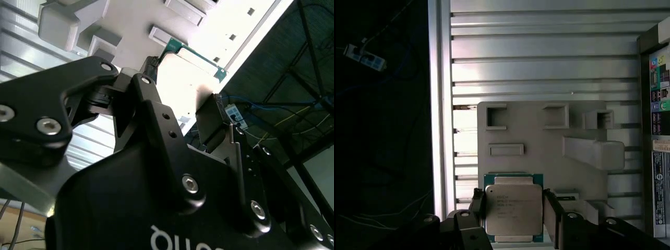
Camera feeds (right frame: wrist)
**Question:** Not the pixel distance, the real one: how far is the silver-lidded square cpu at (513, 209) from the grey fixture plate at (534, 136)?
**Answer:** ~20.5 cm

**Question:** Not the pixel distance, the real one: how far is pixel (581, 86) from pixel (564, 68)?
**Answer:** ~4.4 cm

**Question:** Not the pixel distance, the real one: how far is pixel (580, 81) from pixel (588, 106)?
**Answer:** ~4.5 cm

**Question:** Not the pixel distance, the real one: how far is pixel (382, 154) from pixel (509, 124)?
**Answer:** ~109.8 cm

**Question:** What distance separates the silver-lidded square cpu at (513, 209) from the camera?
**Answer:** 15.0 cm or so.

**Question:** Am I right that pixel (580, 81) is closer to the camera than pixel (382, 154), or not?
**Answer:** Yes

